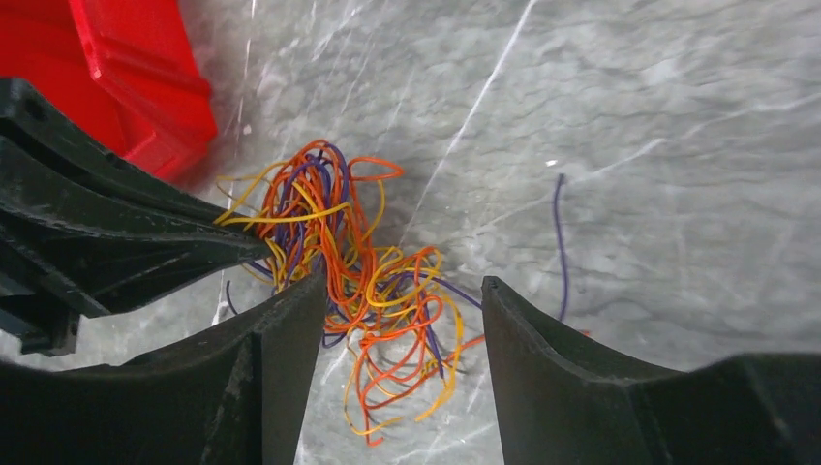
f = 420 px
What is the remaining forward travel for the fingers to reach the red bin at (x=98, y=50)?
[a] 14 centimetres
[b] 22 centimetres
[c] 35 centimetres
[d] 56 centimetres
[a]
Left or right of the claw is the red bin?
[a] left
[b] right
[a]
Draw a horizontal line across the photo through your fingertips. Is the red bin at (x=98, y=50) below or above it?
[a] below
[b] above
[b]
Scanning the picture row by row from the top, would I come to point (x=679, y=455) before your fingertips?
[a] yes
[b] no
[b]
